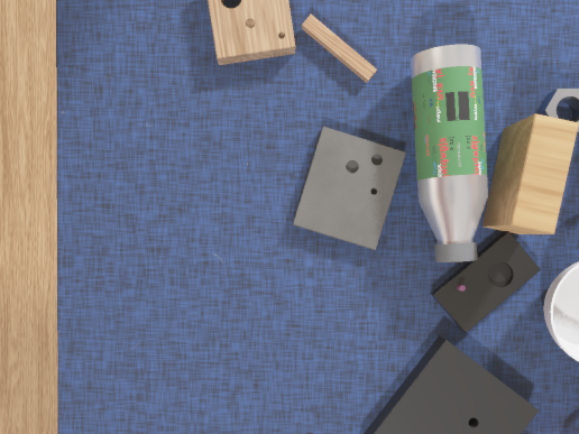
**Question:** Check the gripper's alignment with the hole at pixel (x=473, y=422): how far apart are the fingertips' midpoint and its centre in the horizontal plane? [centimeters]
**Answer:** Around 17.5cm.

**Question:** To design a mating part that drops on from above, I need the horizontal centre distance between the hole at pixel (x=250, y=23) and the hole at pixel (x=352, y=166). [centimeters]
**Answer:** Around 13.1cm.

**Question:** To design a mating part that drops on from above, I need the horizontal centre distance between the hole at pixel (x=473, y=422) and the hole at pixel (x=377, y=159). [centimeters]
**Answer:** Around 21.3cm.

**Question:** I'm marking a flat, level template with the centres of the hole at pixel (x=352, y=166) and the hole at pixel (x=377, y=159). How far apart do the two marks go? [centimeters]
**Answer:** Around 2.0cm.

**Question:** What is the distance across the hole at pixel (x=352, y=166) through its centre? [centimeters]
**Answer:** Around 1.0cm.

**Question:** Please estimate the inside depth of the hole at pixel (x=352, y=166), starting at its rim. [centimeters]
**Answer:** Around 0.4cm.

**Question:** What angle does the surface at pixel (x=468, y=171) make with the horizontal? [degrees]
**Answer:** Around 11 degrees.

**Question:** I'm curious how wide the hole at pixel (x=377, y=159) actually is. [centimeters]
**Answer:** Around 0.9cm.

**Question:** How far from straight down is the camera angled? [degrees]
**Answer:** Around 2 degrees.

